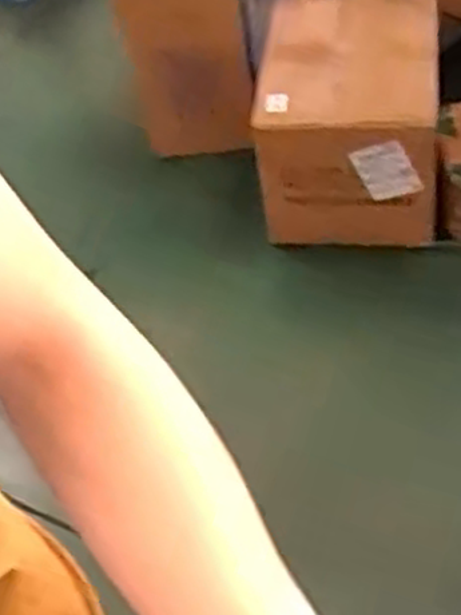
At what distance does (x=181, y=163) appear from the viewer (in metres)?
1.639

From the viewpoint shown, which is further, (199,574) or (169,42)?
(169,42)

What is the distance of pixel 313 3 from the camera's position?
1.482 meters

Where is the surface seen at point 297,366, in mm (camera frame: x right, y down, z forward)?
(98, 86, 1400)

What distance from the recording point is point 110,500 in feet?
1.281

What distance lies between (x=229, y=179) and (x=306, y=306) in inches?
10.95

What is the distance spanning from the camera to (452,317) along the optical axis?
1440mm

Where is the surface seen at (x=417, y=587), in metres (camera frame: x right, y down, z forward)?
(0.228, 0.339, 1.175)

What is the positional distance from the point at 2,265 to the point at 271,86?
3.523ft

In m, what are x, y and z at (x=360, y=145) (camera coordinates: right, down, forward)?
(0.184, -0.231, 1.332)

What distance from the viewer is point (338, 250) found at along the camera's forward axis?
5.003ft

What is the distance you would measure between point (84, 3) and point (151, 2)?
0.552 metres

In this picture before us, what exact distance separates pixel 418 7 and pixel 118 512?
117.9 centimetres

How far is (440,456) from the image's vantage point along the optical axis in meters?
1.282

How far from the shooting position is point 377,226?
145.8 centimetres

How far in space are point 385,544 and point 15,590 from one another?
566mm

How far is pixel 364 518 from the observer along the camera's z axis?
123.4cm

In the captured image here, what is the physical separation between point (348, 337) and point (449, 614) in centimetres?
43.1

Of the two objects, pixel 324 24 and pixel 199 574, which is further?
pixel 324 24

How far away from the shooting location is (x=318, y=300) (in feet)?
4.837
